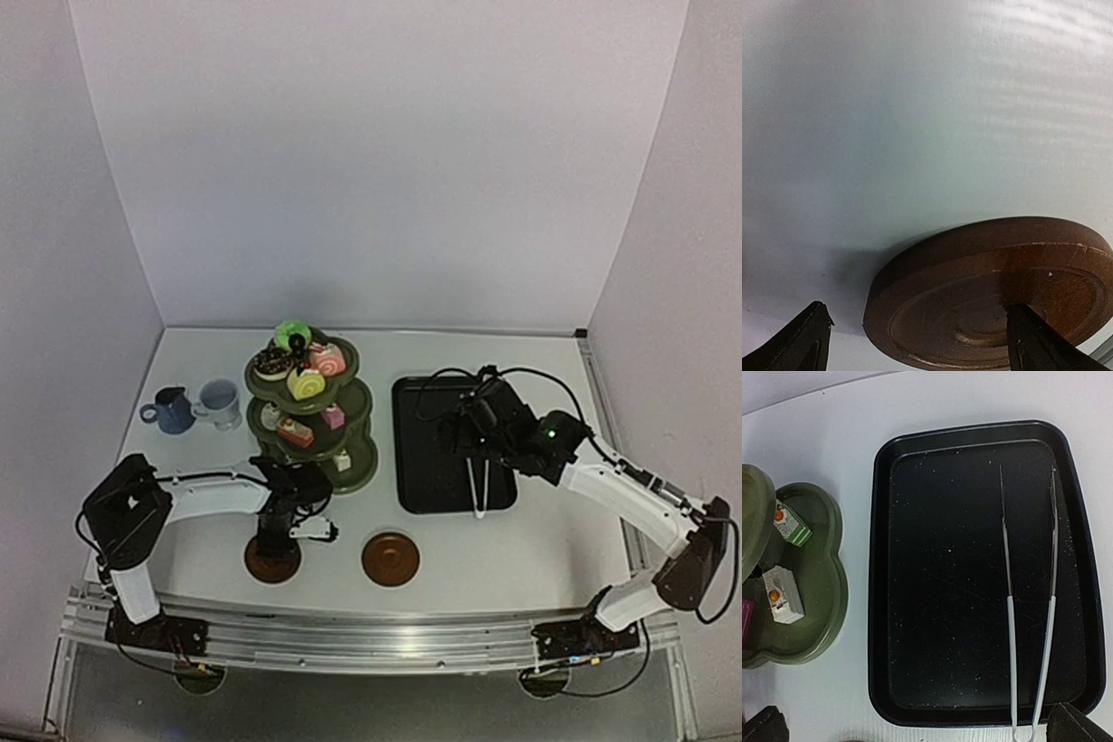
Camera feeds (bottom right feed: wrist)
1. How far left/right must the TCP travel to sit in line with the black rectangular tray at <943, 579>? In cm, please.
right by 3.1 centimeters
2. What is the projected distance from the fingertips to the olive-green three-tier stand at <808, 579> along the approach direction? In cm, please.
around 27.5 centimeters
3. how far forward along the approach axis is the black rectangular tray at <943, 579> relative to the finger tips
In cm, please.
around 24.0 centimeters
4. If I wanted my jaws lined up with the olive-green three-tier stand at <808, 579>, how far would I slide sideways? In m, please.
left by 0.137 meters
